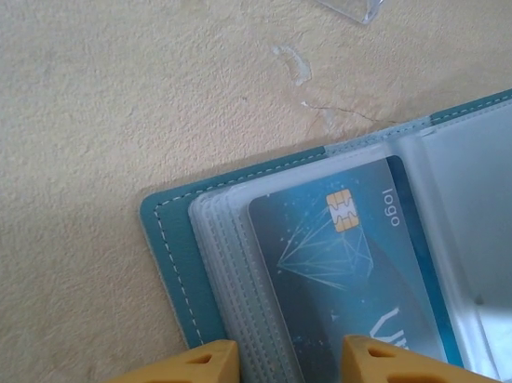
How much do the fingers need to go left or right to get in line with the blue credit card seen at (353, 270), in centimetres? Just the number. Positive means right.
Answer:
1.9
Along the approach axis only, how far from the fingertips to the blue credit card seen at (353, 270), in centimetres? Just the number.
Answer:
1.7
